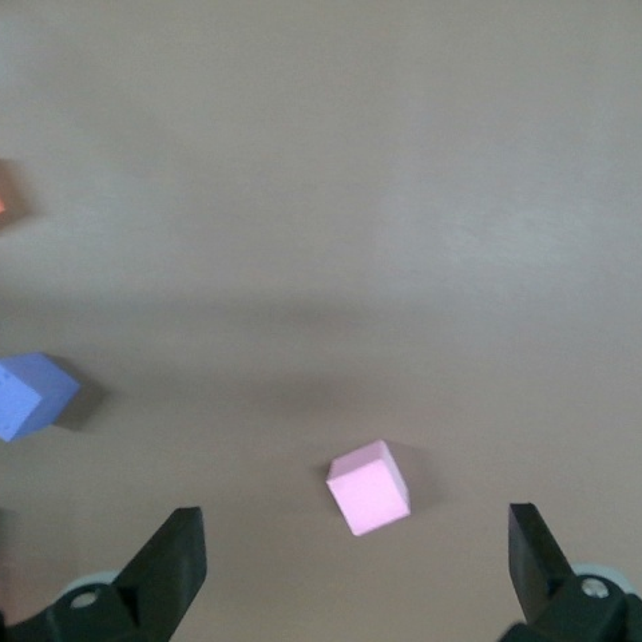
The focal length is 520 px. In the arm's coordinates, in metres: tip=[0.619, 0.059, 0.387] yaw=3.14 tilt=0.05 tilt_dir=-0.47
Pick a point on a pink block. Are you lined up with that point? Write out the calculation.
Pink block: pixel (367, 484)
Spot straight below the gripper: (396, 345)
Error right in the picture ≈ -0.029 m
Error up in the picture ≈ -0.128 m
Picture right, in the arm's axes = (cos(yaw), sin(yaw)) = (cos(3.14), sin(3.14)) = (-1.000, 0.002)
Picture up, in the arm's axes = (-sin(yaw), cos(yaw)) = (-0.002, -1.000)
Move = error right × picture right + error up × picture up = -0.029 × (-1.000, 0.002) + (-0.128) × (-0.002, -1.000) = (0.029, 0.128) m
New position = tip + move = (0.619, 0.059) + (0.029, 0.128) = (0.648, 0.187) m
Length of the move = √(0.029² + 0.128²) = 0.131 m
Lined up (within 0.02 m)? 0.131 ≥ 0.02, so no
